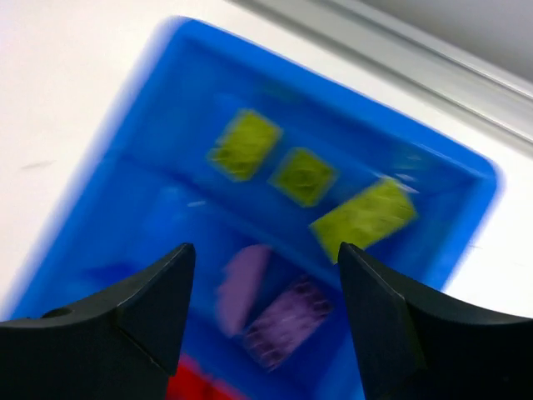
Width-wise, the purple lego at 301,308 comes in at 1.3 inches.
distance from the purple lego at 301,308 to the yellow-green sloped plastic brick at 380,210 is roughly 3.4 inches
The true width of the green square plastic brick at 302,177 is 1.5 inches.
